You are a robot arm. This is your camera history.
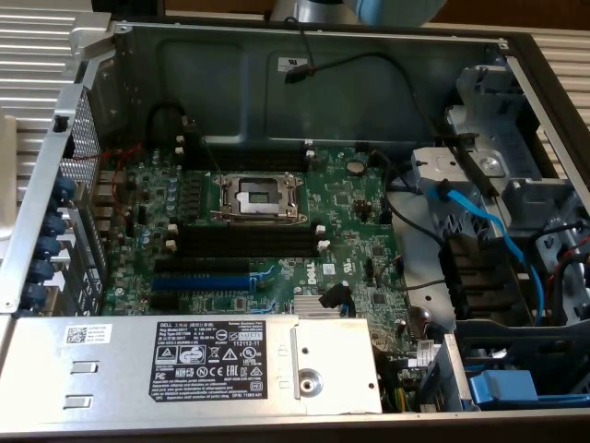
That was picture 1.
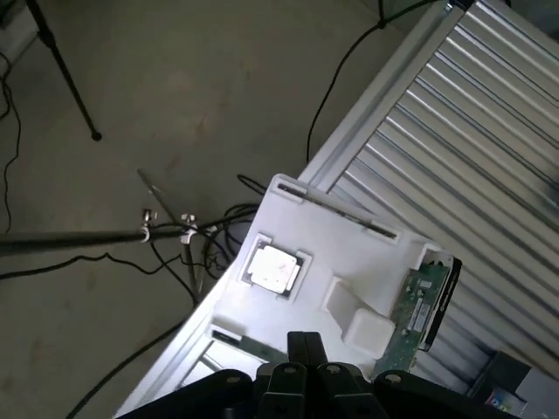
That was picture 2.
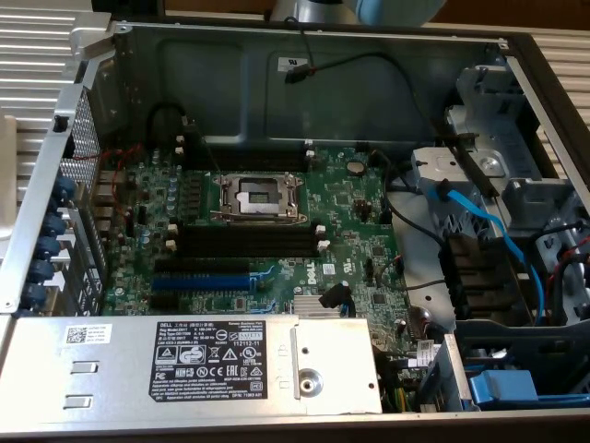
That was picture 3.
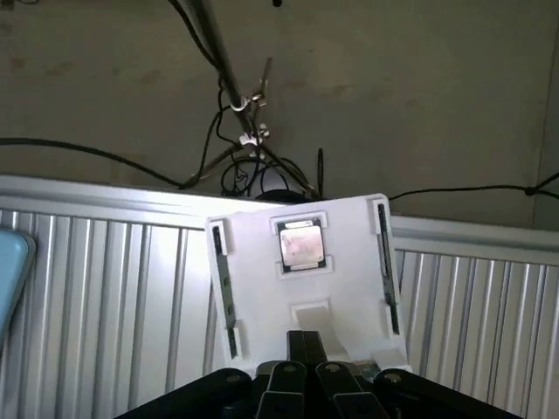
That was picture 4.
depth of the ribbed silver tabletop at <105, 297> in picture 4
Along the camera's viewing axis, the ribbed silver tabletop at <105, 297> in picture 4 is 37.2 cm out.
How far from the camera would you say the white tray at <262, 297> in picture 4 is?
The white tray at <262, 297> in picture 4 is at a depth of 36.7 cm.
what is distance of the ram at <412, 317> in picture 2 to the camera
The ram at <412, 317> in picture 2 sits 32.5 cm from the camera.
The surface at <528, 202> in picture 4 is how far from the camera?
The z-distance from the camera to the surface at <528, 202> in picture 4 is 126.6 cm.
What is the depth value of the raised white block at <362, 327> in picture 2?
The photo places the raised white block at <362, 327> in picture 2 at a depth of 23.4 cm.
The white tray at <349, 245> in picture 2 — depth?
The white tray at <349, 245> in picture 2 lies at roughly 37.9 cm from the camera.
